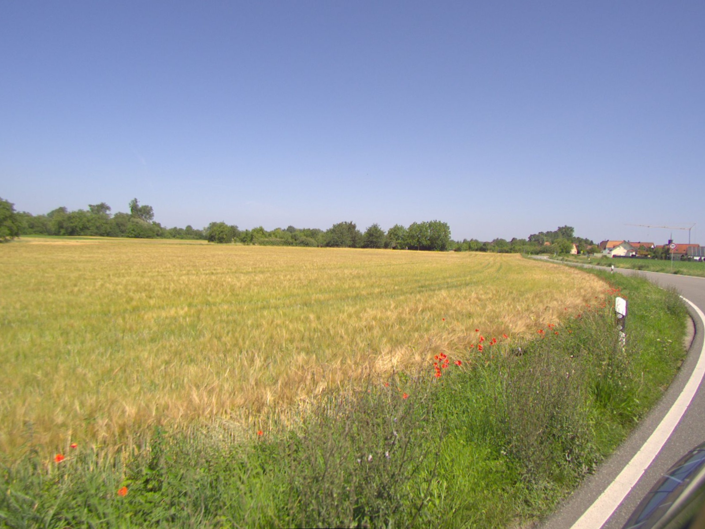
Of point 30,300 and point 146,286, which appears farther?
point 146,286

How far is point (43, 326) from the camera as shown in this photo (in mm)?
8587

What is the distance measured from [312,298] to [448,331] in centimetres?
666

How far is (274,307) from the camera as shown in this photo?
40.9 feet

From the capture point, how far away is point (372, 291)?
16425 mm

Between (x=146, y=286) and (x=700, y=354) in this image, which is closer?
(x=700, y=354)

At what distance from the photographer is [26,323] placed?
914 cm

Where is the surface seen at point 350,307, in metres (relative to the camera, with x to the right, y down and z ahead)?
(-0.07, 1.08, 11.34)

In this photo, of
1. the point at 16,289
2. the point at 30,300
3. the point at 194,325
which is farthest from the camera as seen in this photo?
the point at 16,289

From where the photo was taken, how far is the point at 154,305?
11547mm

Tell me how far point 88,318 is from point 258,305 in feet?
14.4

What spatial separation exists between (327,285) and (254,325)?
8.72 metres

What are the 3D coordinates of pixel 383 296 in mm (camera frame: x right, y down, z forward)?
(1020, 1014, 14867)

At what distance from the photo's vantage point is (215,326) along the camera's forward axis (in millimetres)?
8523

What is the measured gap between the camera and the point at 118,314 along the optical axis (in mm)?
10070

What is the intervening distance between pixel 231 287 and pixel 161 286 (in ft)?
7.85

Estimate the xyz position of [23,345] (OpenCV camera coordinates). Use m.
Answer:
(-5.42, 1.29, 6.90)

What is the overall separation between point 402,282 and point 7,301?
14.8 m

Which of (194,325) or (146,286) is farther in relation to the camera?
(146,286)

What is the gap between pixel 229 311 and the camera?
11210 mm

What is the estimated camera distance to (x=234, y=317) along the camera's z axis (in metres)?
10.1

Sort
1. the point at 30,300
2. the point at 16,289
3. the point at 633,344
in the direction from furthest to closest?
1. the point at 16,289
2. the point at 30,300
3. the point at 633,344

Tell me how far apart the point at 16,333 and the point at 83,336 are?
138 cm
